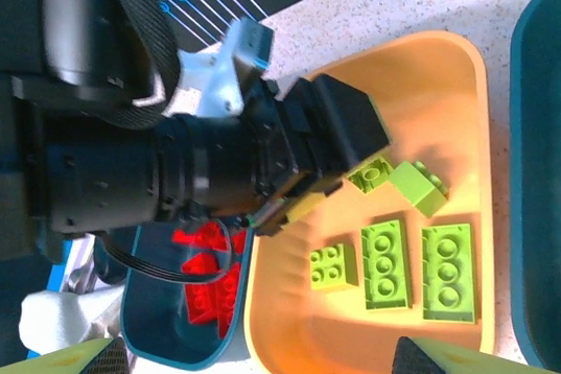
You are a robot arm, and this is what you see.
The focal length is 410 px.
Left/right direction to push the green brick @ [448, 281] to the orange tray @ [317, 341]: left.
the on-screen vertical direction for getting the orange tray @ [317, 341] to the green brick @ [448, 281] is up
